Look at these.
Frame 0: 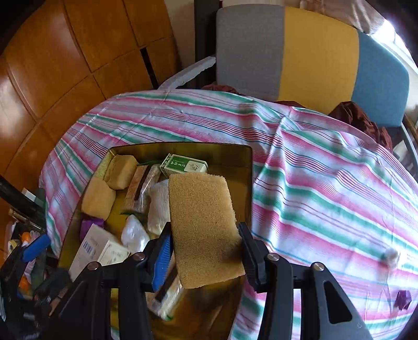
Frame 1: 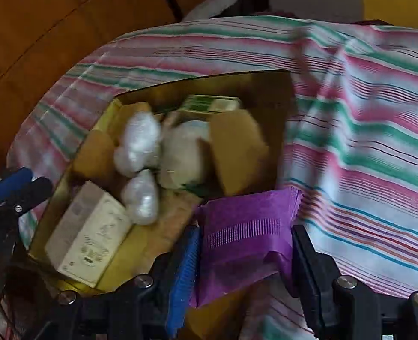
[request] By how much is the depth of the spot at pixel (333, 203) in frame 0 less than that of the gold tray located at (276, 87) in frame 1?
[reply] 8.3 cm
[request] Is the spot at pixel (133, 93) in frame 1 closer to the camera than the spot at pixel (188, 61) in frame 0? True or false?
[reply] True
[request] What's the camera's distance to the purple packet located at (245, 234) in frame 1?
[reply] 10.3 cm
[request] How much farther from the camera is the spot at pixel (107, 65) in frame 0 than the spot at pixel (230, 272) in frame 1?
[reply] 51.5 cm
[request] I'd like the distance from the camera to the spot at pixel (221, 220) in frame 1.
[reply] 11.4 cm
